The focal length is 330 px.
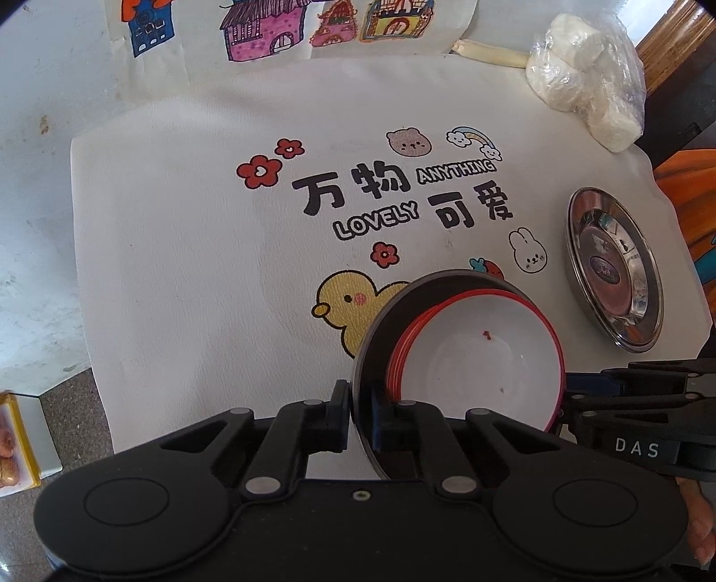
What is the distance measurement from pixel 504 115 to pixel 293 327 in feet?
1.05

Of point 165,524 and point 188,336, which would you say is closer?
point 165,524

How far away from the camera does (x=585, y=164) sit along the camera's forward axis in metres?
0.32

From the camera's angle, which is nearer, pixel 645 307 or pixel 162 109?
pixel 162 109

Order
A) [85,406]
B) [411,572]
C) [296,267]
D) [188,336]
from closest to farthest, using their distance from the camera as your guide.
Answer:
[411,572]
[188,336]
[296,267]
[85,406]

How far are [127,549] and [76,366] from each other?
89.2cm

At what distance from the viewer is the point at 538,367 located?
0.15m

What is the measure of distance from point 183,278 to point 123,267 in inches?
1.81

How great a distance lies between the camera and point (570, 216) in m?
0.23

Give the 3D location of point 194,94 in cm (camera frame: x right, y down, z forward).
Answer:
(-14.5, -18.6, 22.0)

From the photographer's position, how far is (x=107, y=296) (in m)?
0.17

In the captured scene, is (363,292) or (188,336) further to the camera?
(363,292)

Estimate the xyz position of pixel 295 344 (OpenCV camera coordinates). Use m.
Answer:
(-0.038, 0.021, 0.190)

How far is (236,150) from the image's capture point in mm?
215

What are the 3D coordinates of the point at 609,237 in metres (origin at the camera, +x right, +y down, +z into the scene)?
(0.260, -0.074, 0.273)

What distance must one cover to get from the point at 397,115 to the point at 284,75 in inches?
4.38

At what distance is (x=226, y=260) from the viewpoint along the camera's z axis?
193 millimetres

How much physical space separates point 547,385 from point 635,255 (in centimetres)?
25.1

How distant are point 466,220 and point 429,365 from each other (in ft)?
0.47

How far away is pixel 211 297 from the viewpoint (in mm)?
185

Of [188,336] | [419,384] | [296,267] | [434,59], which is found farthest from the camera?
[434,59]

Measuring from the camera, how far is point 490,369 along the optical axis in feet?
0.51

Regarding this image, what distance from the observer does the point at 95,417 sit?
2.091 feet
